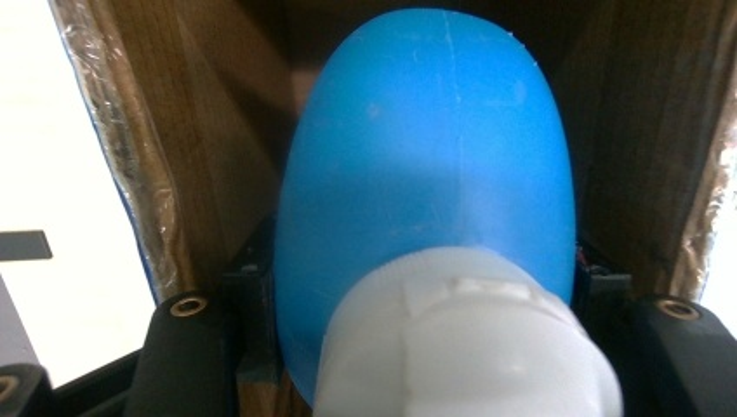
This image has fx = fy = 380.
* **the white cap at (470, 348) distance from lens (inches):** 2.0
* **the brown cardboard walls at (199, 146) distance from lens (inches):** 2.7
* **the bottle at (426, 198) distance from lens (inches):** 2.7
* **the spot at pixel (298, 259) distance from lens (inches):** 3.0
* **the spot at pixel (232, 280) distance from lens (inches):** 2.9
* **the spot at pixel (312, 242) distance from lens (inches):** 2.9
